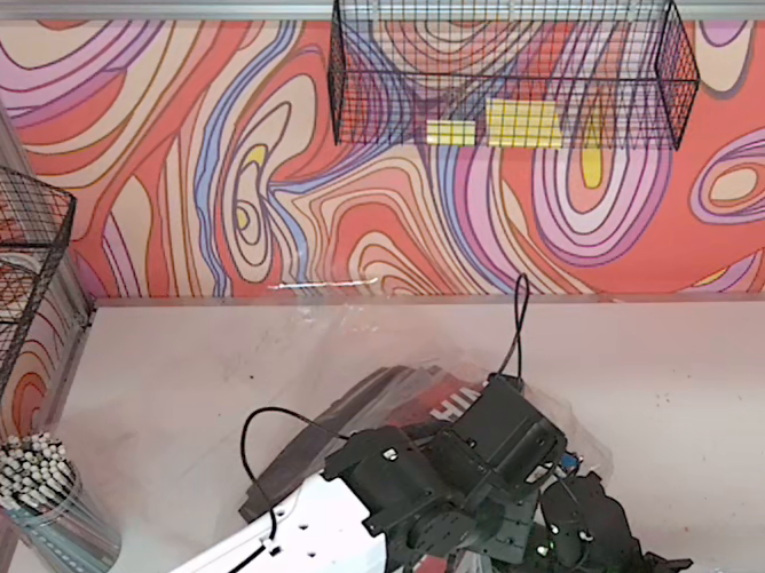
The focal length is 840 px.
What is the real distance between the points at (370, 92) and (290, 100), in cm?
10.0
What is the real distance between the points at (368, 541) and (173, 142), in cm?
77.1
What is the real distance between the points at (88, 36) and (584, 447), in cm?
73.3
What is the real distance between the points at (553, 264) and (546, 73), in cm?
29.1
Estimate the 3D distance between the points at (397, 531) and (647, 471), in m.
0.645
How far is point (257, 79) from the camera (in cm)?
100.8
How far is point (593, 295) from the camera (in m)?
1.262
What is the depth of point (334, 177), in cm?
111.9
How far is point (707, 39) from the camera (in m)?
0.980
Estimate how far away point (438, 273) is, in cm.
123.7
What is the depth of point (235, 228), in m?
1.176
